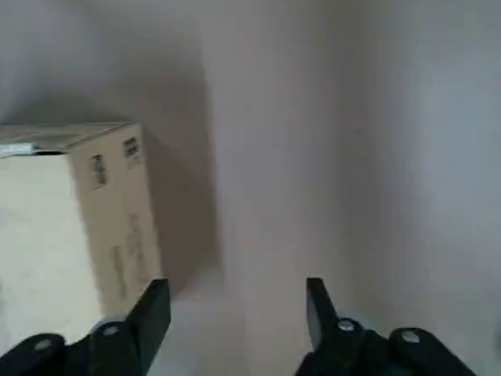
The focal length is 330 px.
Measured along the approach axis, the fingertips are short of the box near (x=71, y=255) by 0.219m.
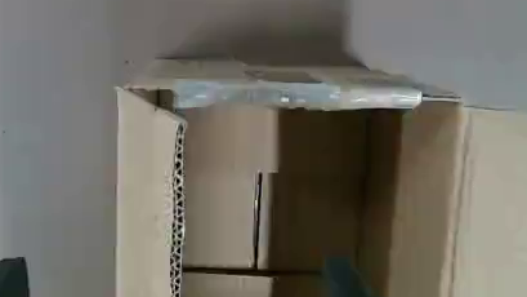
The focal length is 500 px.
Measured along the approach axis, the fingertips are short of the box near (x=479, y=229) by 0.172m.
